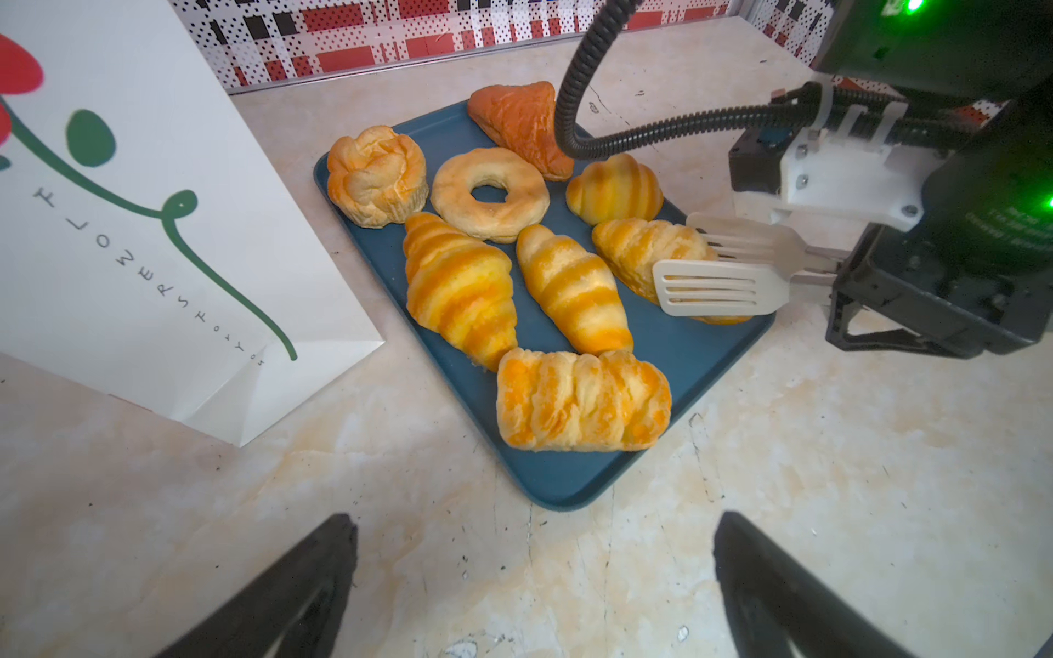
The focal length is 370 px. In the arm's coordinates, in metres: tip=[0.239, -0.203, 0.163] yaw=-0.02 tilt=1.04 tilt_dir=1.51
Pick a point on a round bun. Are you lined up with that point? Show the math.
Round bun: pixel (377, 174)
Going straight down, the gripper lands at: (513, 565)
Error right in the image: about -0.116 m
Error up in the image: about 0.250 m
Image right, in the arm's axes = (cos(yaw), sin(yaw)) = (cos(-0.02), sin(-0.02)) = (1.000, -0.020)
Image up, in the arm's axes = (-sin(yaw), cos(yaw)) = (0.020, 1.000)
Move = error right * image right + error up * image up = -0.116 * (1.000, -0.020) + 0.250 * (0.020, 1.000) = (-0.111, 0.252) m
Target = tip + move = (0.239, -0.203) + (-0.111, 0.252) = (0.128, 0.049) m
Length of the move = sqrt((-0.111)^2 + 0.252^2) = 0.275 m
Lined up (within 0.02 m)? 0.275 >= 0.02, so no
